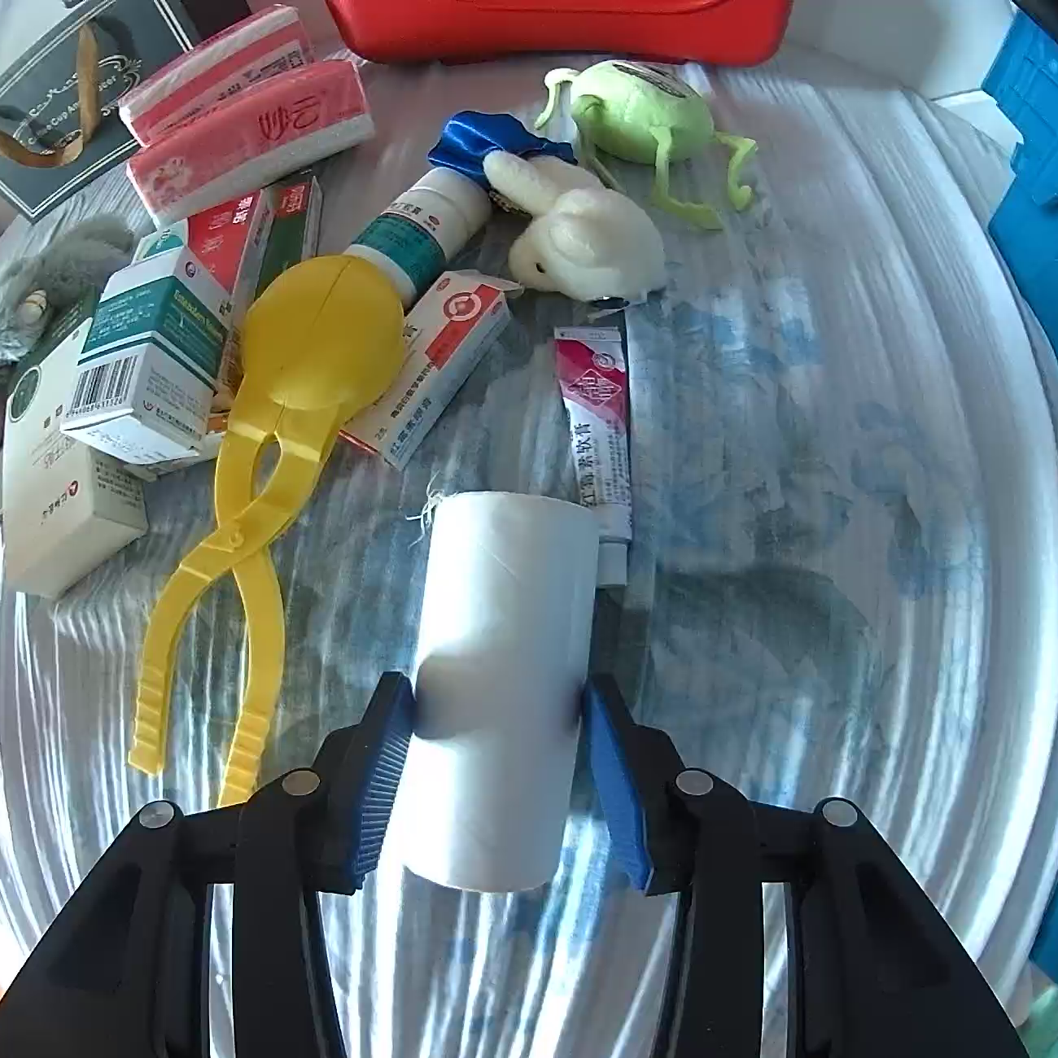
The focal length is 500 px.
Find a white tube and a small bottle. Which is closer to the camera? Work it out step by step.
White tube: at (483, 798), depth: about 9.9 cm
Small bottle: at (442, 211), depth: about 14.5 cm
Comparison: 9.9 < 14.5
Answer: white tube
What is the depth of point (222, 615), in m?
0.147
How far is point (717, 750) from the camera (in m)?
0.139
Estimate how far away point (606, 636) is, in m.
0.145
